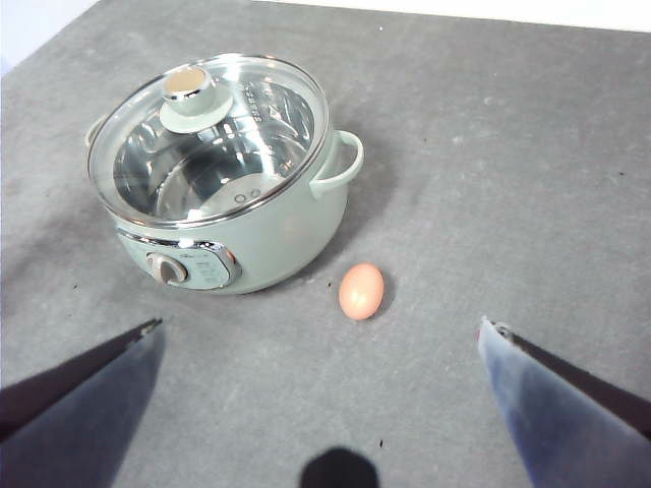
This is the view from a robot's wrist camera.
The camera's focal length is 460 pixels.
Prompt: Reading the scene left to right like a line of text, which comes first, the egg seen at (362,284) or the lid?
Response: the lid

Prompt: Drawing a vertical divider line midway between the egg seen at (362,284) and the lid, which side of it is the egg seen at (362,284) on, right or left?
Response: right

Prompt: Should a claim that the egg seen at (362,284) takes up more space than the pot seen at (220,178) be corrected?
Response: yes

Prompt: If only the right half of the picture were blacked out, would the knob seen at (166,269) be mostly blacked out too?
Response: no

